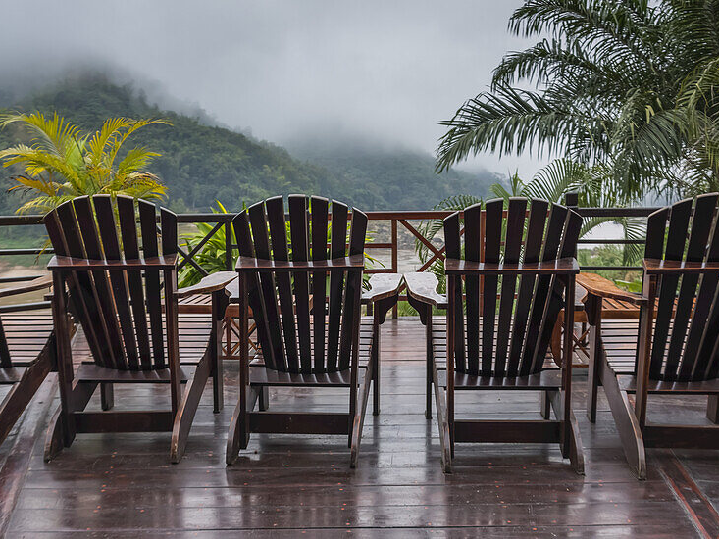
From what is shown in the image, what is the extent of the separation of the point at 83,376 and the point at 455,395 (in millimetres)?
1903

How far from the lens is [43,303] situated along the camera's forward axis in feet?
16.8

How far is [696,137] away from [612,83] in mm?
2731

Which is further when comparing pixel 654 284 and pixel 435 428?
pixel 435 428

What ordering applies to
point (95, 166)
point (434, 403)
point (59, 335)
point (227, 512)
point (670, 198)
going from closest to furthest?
point (227, 512) < point (59, 335) < point (434, 403) < point (95, 166) < point (670, 198)

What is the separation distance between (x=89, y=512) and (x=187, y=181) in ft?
52.6

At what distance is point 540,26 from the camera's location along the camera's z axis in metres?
9.23

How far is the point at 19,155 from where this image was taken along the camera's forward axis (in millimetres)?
5532

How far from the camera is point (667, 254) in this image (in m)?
2.36

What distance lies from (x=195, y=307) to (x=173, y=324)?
997 millimetres

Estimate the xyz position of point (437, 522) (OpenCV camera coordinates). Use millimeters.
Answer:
(272, 880, 2105)

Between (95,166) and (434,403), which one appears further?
(95,166)

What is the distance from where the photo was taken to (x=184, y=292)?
255 cm

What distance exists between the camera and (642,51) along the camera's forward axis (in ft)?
28.6

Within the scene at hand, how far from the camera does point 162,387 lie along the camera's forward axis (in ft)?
11.5

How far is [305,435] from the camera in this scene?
2.84 metres

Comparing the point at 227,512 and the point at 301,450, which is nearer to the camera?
the point at 227,512

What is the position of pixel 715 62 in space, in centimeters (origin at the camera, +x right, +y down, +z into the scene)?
(371, -216, 636)

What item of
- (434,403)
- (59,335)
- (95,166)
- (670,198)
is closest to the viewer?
(59,335)

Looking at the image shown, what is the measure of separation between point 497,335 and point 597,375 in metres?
0.66

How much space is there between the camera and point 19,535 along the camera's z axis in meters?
2.03

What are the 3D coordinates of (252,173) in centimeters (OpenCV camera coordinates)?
(-323, -288, 1823)

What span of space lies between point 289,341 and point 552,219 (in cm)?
121
